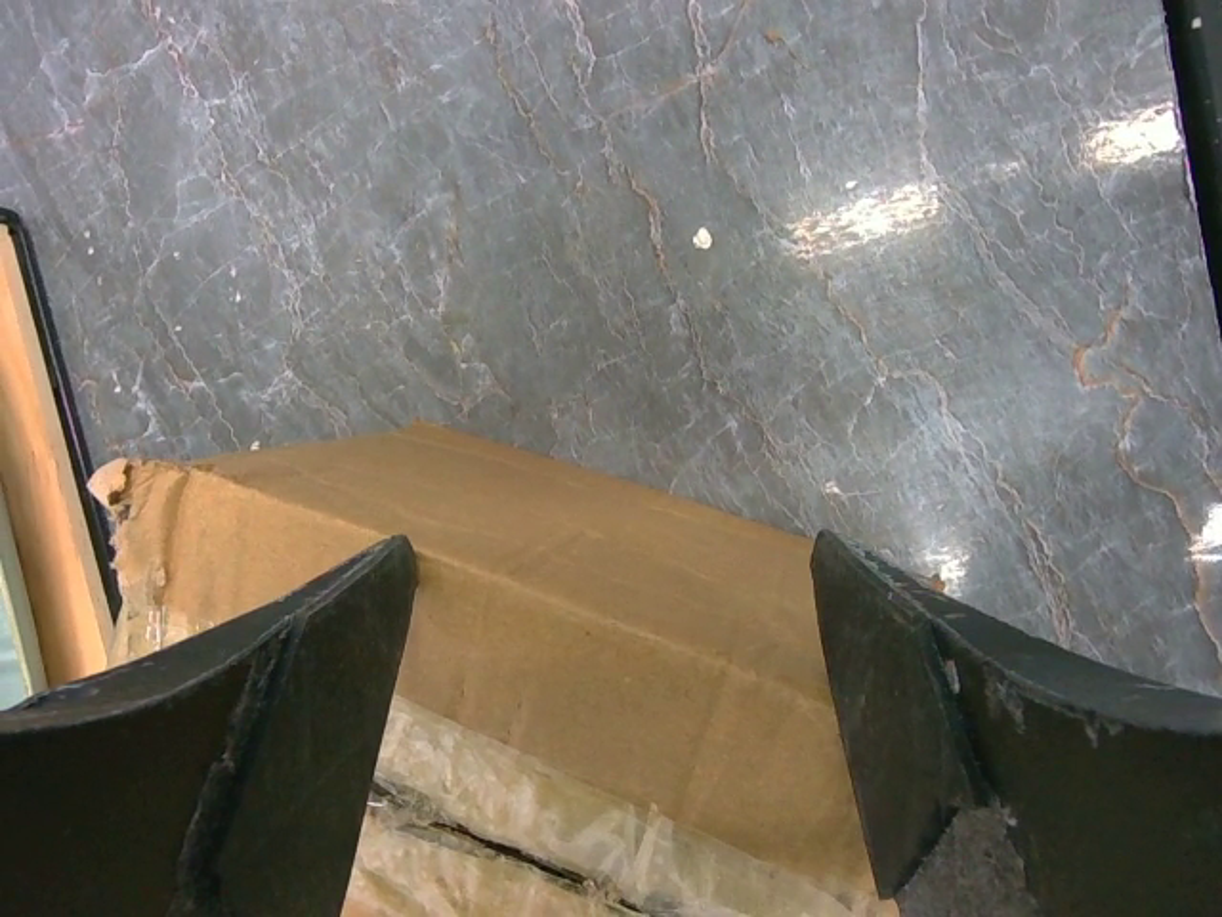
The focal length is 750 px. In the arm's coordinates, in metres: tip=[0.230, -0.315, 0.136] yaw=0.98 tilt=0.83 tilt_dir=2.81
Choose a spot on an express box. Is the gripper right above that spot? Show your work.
Express box: at (575, 629)
Spot straight below the gripper: (711, 483)
Error right in the image ~ -0.006 m
Error up in the image ~ -0.012 m
Image right, in the arm's axes = (cos(yaw), sin(yaw)) = (cos(0.98), sin(0.98)) = (0.557, 0.830)
Image up, in the arm's axes = (-sin(yaw), cos(yaw)) = (-0.830, 0.557)
Move = error right * image right + error up * image up = -0.006 * (0.557, 0.830) + (-0.012) * (-0.830, 0.557) = (0.007, -0.012) m
Goal = tip + move = (0.230, -0.315) + (0.007, -0.012) = (0.237, -0.327) m
Distance to move = sqrt(0.007**2 + (-0.012)**2) = 0.014 m
Lined up (within 0.02 m)? 0.014 < 0.02, so yes
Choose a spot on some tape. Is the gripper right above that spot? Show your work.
Tape: at (520, 797)
Spot straight below the gripper: (711, 483)
Error right in the image ~ -0.017 m
Error up in the image ~ -0.048 m
Image right, in the arm's axes = (cos(yaw), sin(yaw)) = (cos(0.98), sin(0.98)) = (0.557, 0.830)
Image up, in the arm's axes = (-sin(yaw), cos(yaw)) = (-0.830, 0.557)
Move = error right * image right + error up * image up = -0.017 * (0.557, 0.830) + (-0.048) * (-0.830, 0.557) = (0.030, -0.041) m
Goal = tip + move = (0.230, -0.315) + (0.030, -0.041) = (0.260, -0.356) m
Distance to move = sqrt(0.030**2 + (-0.041)**2) = 0.051 m
Lined up (within 0.02 m)? 0.051 >= 0.02, so no
